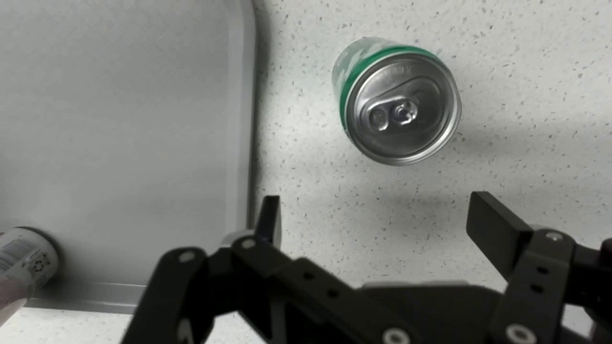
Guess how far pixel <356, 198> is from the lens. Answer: Around 297 mm.
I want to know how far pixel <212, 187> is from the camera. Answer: Around 288 mm.
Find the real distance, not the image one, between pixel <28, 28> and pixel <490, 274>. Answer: Around 422 mm.
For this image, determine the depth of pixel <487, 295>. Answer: Around 90 mm.
